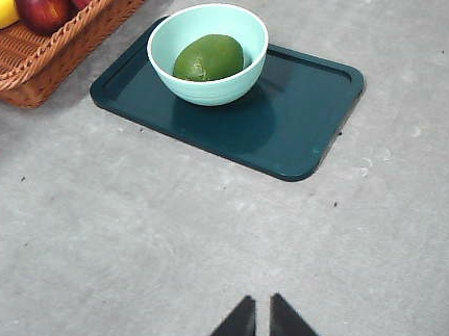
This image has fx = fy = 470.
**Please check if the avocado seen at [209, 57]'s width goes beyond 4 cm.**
yes

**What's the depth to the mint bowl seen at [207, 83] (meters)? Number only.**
0.43

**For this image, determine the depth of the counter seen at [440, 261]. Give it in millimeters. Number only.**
385

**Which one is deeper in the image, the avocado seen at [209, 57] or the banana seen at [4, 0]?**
banana

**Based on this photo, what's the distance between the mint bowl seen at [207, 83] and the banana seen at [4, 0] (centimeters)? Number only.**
30

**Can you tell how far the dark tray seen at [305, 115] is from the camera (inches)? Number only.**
19

